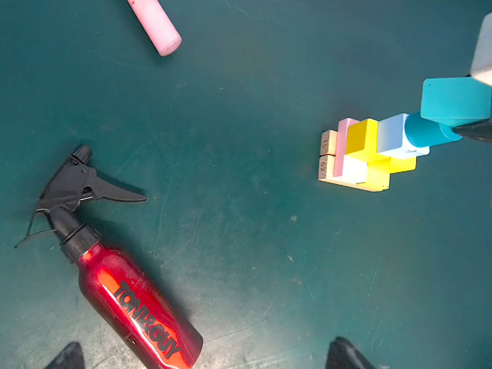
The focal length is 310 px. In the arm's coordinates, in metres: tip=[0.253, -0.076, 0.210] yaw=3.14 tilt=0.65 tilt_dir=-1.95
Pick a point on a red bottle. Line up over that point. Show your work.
Red bottle: at (137, 312)
Going straight down, the gripper lands at: (145, 274)
Error right in the picture ≈ -0.006 m
Error up in the picture ≈ -0.024 m
Picture right, in the arm's axes = (cos(yaw), sin(yaw)) = (cos(3.14), sin(3.14)) = (-1.000, 0.002)
Picture up, in the arm's axes = (-sin(yaw), cos(yaw)) = (-0.002, -1.000)
Move = error right · picture right + error up · picture up = -0.006 · (-1.000, 0.002) + (-0.024) · (-0.002, -1.000) = (0.006, 0.024) m
New position = tip + move = (0.253, -0.076) + (0.006, 0.024) = (0.259, -0.052) m
Length of the move = √(0.006² + 0.024²) = 0.025 m
Lined up before the move (within 0.02 m)? 0.025 ≥ 0.02, so no
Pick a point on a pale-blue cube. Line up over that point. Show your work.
Pale-blue cube: at (393, 133)
Going straight down, the gripper lands at: (145, 274)
Error right in the picture ≈ 0.214 m
Error up in the picture ≈ 0.111 m
Picture right, in the arm's axes = (cos(yaw), sin(yaw)) = (cos(3.14), sin(3.14)) = (-1.000, 0.002)
Picture up, in the arm's axes = (-sin(yaw), cos(yaw)) = (-0.002, -1.000)
Move = error right · picture right + error up · picture up = 0.214 · (-1.000, 0.002) + 0.111 · (-0.002, -1.000) = (-0.214, -0.111) m
New position = tip + move = (0.253, -0.076) + (-0.214, -0.111) = (0.039, -0.187) m
Length of the move = √((-0.214)² + (-0.111)²) = 0.241 m
Lined up before the move (within 0.02 m)? 0.241 ≥ 0.02, so no
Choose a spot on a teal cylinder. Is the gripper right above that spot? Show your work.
Teal cylinder: at (428, 133)
Going straight down, the gripper lands at: (145, 274)
Error right in the picture ≈ 0.219 m
Error up in the picture ≈ 0.104 m
Picture right, in the arm's axes = (cos(yaw), sin(yaw)) = (cos(3.14), sin(3.14)) = (-1.000, 0.002)
Picture up, in the arm's axes = (-sin(yaw), cos(yaw)) = (-0.002, -1.000)
Move = error right · picture right + error up · picture up = 0.219 · (-1.000, 0.002) + 0.104 · (-0.002, -1.000) = (-0.219, -0.104) m
New position = tip + move = (0.253, -0.076) + (-0.219, -0.104) = (0.034, -0.180) m
Length of the move = √((-0.219)² + (-0.104)²) = 0.242 m
Lined up (within 0.02 m)? 0.242 ≥ 0.02, so no
